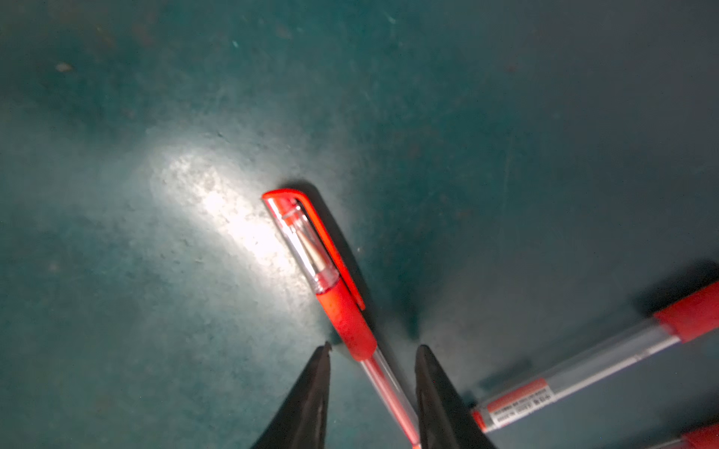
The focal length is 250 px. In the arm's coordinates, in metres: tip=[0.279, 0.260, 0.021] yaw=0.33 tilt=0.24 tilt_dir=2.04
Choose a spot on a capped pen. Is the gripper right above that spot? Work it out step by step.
Capped pen: pixel (344, 315)
Where the gripper would land: (368, 360)
Gap right in the picture: about -0.009 m
Gap up in the picture: about 0.019 m
Picture right, in the arm's axes = (cos(yaw), sin(yaw)) = (cos(0.33), sin(0.33)) = (0.946, 0.324)
Picture up, in the arm's axes = (-sin(yaw), cos(yaw)) = (-0.324, 0.946)
Move = gap right * picture right + gap up * picture up = -0.009 * (0.946, 0.324) + 0.019 * (-0.324, 0.946) = (-0.015, 0.015) m
Target = tip + move = (0.279, 0.260) + (-0.015, 0.015) = (0.264, 0.275) m
Length of the move = sqrt((-0.015)^2 + 0.015^2) = 0.021 m
Lined up (within 0.02 m)? 0.021 >= 0.02, so no
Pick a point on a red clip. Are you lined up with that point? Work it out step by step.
Red clip: pixel (331, 250)
Where the gripper would land: (368, 360)
Gap right in the picture: about -0.014 m
Gap up in the picture: about 0.040 m
Picture right, in the arm's axes = (cos(yaw), sin(yaw)) = (cos(0.33), sin(0.33)) = (0.946, 0.324)
Picture up, in the arm's axes = (-sin(yaw), cos(yaw)) = (-0.324, 0.946)
Move = gap right * picture right + gap up * picture up = -0.014 * (0.946, 0.324) + 0.040 * (-0.324, 0.946) = (-0.026, 0.033) m
Target = tip + move = (0.279, 0.260) + (-0.026, 0.033) = (0.253, 0.293) m
Length of the move = sqrt((-0.026)^2 + 0.033^2) = 0.042 m
Lined up (within 0.02 m)? 0.042 >= 0.02, so no
